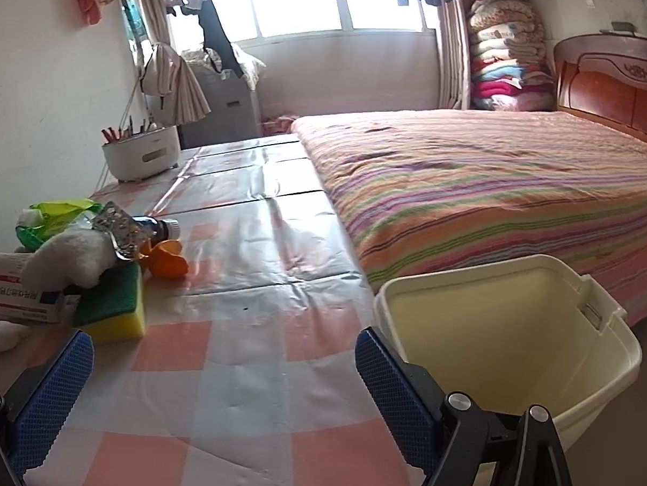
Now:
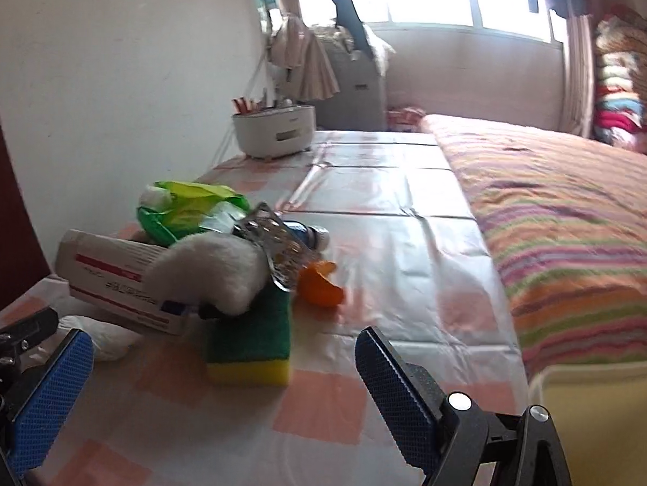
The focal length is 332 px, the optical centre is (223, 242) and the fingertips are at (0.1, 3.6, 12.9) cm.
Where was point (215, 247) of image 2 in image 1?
[70, 237]
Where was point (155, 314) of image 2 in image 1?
[36, 307]
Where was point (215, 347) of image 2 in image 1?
[77, 315]
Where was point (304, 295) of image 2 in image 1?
[155, 272]
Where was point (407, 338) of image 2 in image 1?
[246, 286]
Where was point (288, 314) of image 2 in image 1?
[136, 282]
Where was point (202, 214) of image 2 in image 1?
[67, 223]
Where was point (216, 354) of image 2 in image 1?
[78, 320]
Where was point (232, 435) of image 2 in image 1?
[99, 381]
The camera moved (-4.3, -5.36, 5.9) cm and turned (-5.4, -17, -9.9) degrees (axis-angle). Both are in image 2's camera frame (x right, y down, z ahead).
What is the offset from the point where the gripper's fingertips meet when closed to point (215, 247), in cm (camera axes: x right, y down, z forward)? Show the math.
Same point in image 1: (70, 237)
Lens distortion: small
Corrected for the turn = (70, 237) rotated by (5.4, 17, 9.9) degrees = (182, 191)
Disparity in y = 191 − 247 = -56 px
Pixels from centre = 191 − 242 = -51 px
Depth = (focal length × move down − pixels from centre × move ahead) / disparity = (332 × (-5.36) − (-51) × 5.9) / (-56) = (-1779.52 − (-300.9)) / (-56) = -1478.62 / (-56) = 26.4 cm
Right of the camera = (x − centre x) × depth / focal length = (215 − 223) × 26.4 / 332 = -0.6 cm
Down from the camera = (y − centre y) × depth / focal length = (247 − 242) × 26.4 / 332 = 0.4 cm
Offset = (right, down, depth) − fingertips = (-0.6, 0.4, 26.4) − (0.1, 3.6, 12.9) = (-0.7, -3.2, 13.5) cm
Is that point where the fingertips would close? no
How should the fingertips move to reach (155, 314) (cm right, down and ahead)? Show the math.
Same point in image 1: (36, 307)
Lens distortion: large, but it has little effect on this depth
Corrected for the turn = (36, 307) rotated by (5.4, 17, 9.9) degrees = (146, 248)
Disparity in y = 248 − 314 = -66 px
Pixels from centre = 248 − 242 = 6 px
Depth = (focal length × move down − pixels from centre × move ahead) / disparity = (332 × (-5.36) − 6 × 5.9) / (-66) = (-1779.52 − 35.4) / (-66) = -1814.92 / (-66) = 27.5 cm
Right of the camera ≈ -5.8 cm
Down from the camera ≈ 6.2 cm
Offset = (right, down, depth) − fingertips = (-5.8, 6.2, 27.5) − (0.1, 3.6, 12.9) = (-5.9, 2.6, 14.6) cm
Is that point where the fingertips would close? no
